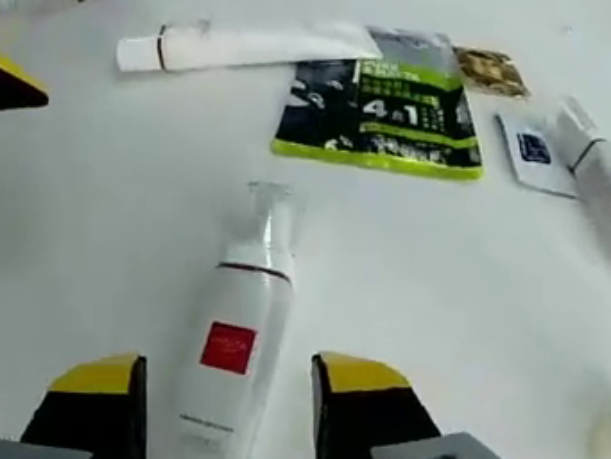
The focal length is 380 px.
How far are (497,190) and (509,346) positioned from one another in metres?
0.086

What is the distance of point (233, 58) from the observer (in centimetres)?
23.8

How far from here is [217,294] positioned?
0.128 metres

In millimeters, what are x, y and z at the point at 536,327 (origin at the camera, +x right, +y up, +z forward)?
(110, -47, 150)

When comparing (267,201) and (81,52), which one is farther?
(81,52)

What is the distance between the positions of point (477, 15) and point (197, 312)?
38.1 cm

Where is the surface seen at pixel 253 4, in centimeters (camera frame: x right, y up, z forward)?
(-4.2, 21.3, 31.3)

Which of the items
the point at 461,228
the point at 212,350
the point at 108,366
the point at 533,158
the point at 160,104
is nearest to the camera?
the point at 108,366

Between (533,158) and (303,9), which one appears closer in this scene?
(533,158)

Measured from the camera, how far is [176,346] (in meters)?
0.143

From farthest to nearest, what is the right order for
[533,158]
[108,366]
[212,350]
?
[533,158], [212,350], [108,366]

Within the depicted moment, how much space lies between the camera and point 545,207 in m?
0.187

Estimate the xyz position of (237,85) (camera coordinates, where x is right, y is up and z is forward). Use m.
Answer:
(-0.043, 0.096, 0.237)

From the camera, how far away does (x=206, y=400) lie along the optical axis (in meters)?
0.106

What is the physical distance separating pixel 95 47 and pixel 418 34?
0.944ft

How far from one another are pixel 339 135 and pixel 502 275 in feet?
0.379

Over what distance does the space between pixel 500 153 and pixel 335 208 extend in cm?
11.4

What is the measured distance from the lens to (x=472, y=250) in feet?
0.565

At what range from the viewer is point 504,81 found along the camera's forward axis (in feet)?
0.818

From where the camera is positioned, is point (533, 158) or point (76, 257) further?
point (533, 158)

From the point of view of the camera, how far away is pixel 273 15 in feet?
0.978

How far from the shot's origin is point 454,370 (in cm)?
14.1
